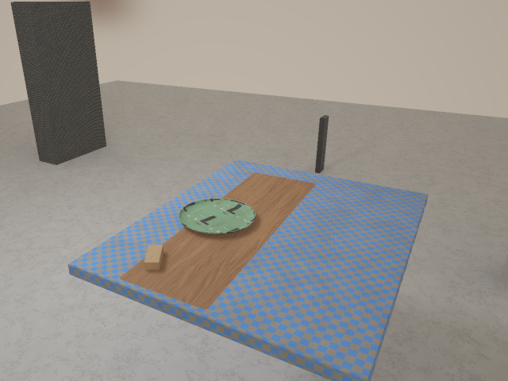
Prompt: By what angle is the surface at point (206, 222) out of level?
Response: ~0°

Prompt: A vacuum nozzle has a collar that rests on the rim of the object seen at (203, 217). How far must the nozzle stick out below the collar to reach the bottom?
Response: ~1.1 centimeters

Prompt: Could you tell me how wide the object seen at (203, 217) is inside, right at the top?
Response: ~19.4 centimeters

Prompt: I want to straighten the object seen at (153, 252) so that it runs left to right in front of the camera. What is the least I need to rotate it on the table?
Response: ~86°

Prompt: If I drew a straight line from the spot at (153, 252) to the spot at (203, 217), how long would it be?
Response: ~22.0 centimeters

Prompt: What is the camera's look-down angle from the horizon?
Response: ~23°

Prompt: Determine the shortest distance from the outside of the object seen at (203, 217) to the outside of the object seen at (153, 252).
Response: ~9.8 centimeters

